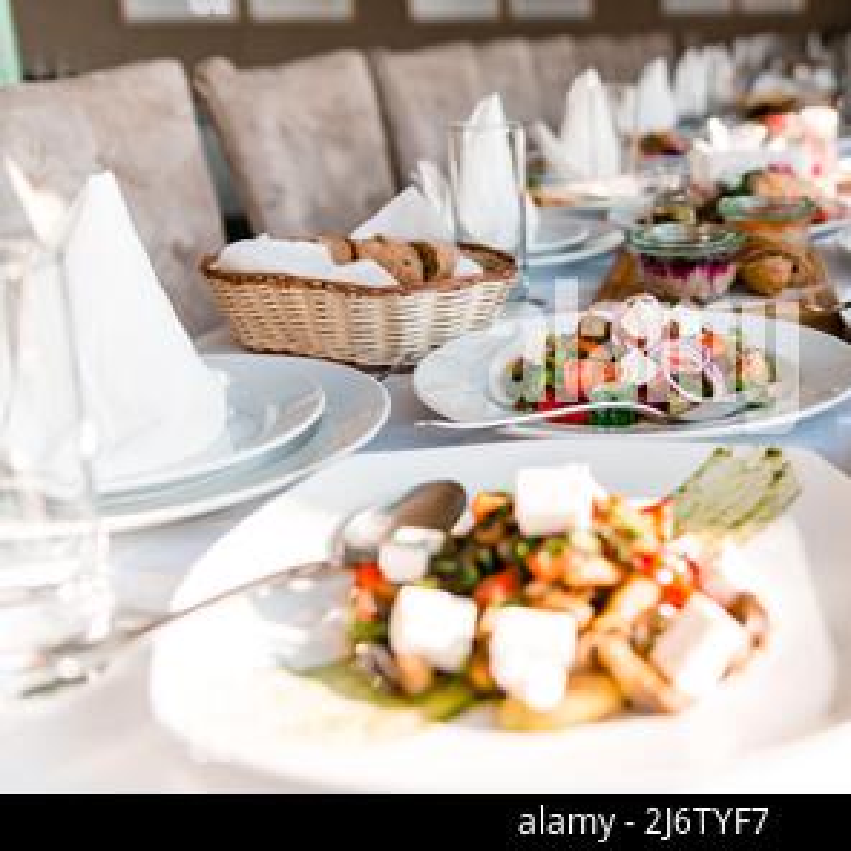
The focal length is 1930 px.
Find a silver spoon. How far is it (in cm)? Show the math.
Pixel: (343, 556)
Opposite edges: (21, 694), (464, 493)
Size in pixels = √((464 - 21)² + (694 - 493)²) = 486 px
Real size ≈ 20.2 cm
Distance = focal length · real size / size in pixels = 1930 · 20.2 / 486 = 80.2 cm
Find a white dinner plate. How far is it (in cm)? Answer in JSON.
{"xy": [622, 751], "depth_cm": 68.9}
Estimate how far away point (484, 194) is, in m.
1.373
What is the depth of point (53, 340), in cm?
74.1
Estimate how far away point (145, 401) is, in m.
0.909
